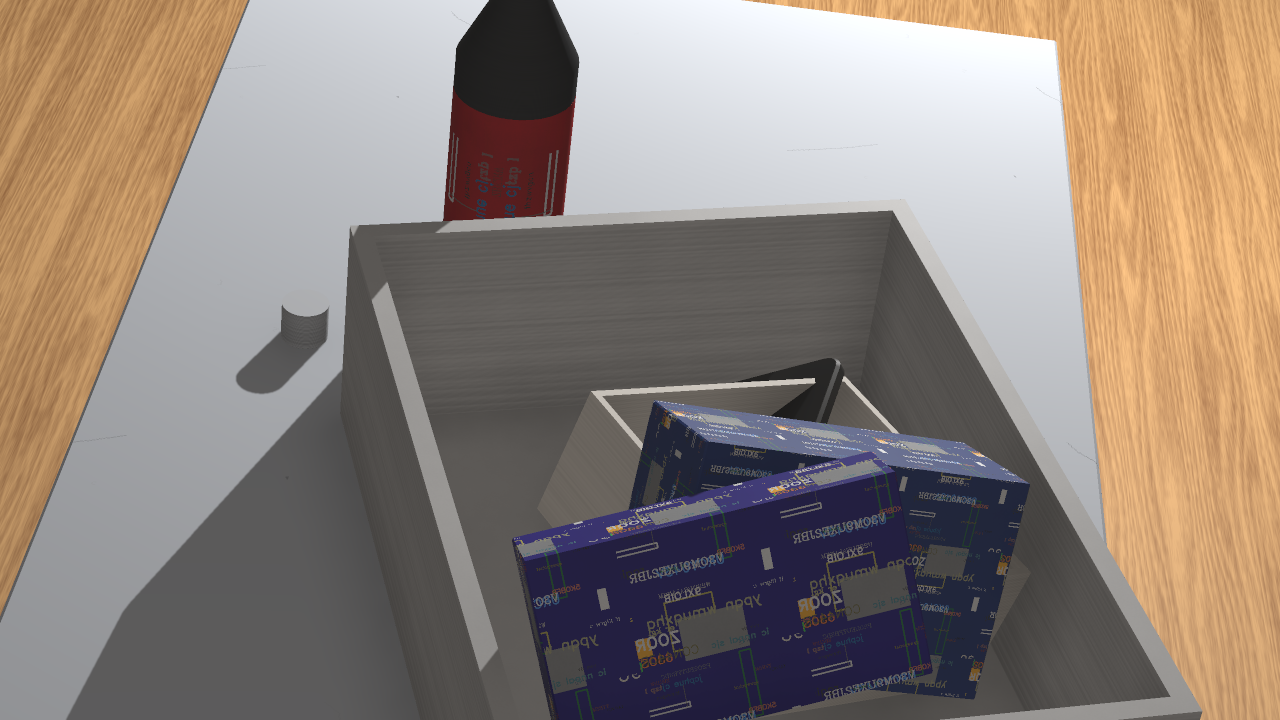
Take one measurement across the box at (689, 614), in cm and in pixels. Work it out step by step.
Real span ≈ 16.2 cm
Endpoints: (536, 651), (911, 561)
Span in pixels = √((911 - 536)² + (651 - 561)²) = 386 px
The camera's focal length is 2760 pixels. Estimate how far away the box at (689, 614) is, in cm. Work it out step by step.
Distance = focal length · real span / span in pixels = 2760 · 16.2 / 386 = 115.8 cm
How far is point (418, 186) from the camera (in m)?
1.662
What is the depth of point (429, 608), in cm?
124.9
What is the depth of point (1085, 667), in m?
1.262
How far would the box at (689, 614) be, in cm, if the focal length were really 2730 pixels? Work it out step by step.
Distance = focal length · real span / span in pixels = 2730 · 16.2 / 386 = 114.6 cm
